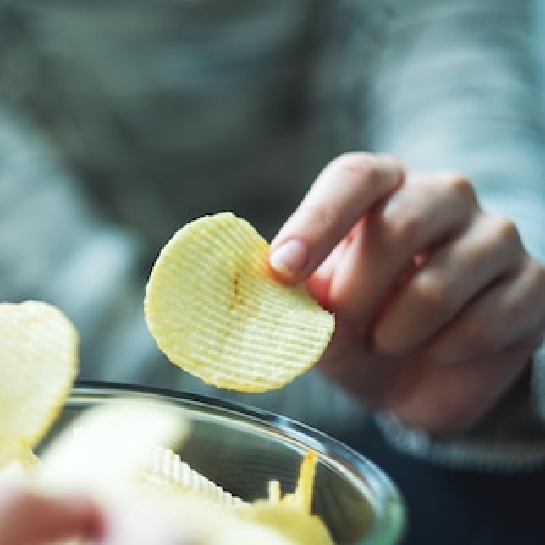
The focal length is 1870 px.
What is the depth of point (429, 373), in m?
0.768
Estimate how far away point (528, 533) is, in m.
0.863
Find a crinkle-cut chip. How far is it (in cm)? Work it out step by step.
Location: (231, 308)
Endpoints: (165, 247), (302, 373)
Apparent size = sqrt((302 - 165)^2 + (373 - 247)^2) = 186 px
Physical size: about 5.9 cm
Distance = focal length * physical size / apparent size = 1870 * 5.9 / 186 = 59.3 cm
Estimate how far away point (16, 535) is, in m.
0.447
